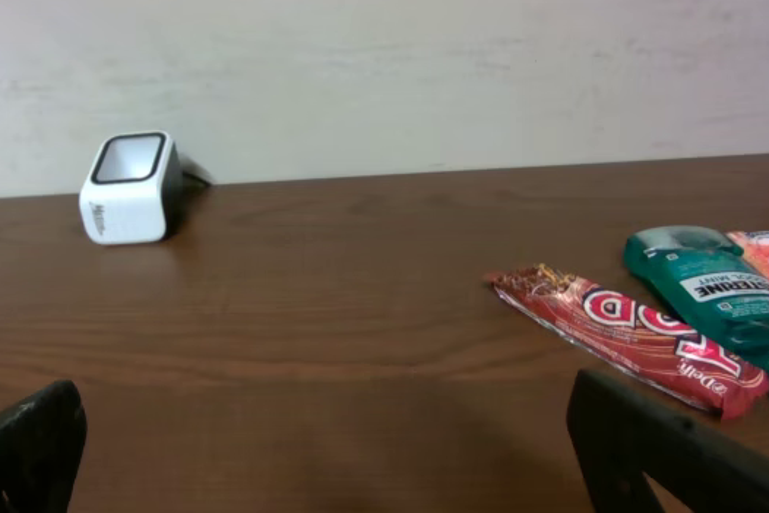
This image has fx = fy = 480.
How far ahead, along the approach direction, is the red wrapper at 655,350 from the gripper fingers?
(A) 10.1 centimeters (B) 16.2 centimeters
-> (B)
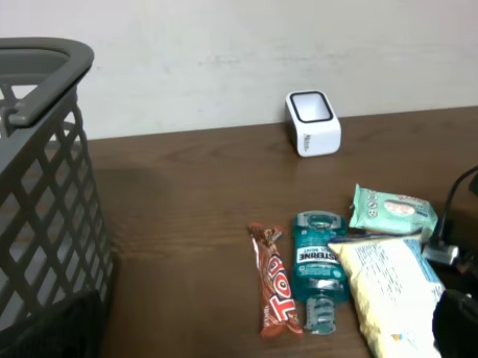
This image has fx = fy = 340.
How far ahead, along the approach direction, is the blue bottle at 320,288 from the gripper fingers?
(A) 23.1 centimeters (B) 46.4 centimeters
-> (A)
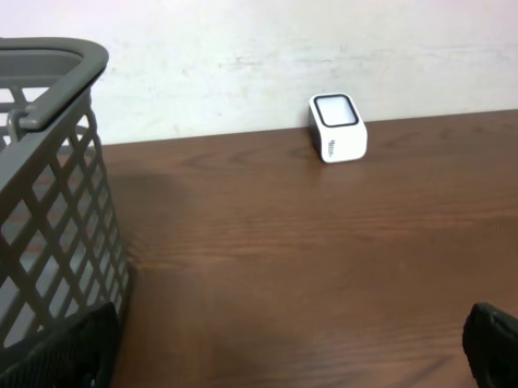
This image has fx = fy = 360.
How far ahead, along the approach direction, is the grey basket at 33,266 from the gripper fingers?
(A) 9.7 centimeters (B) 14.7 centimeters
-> (A)
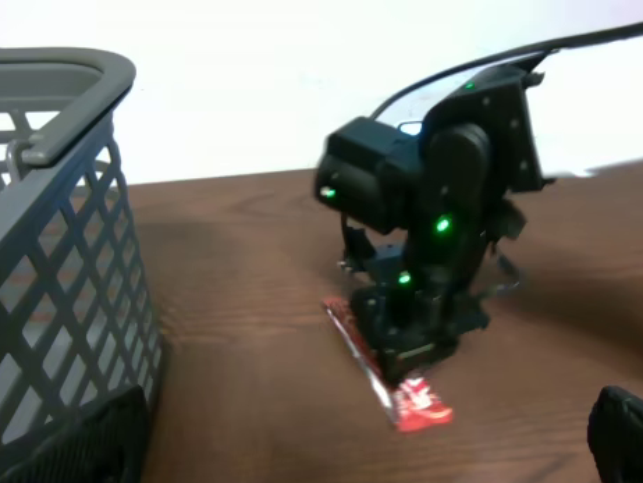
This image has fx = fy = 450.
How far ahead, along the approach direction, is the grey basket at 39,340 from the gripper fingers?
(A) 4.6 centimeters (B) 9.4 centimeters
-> (B)
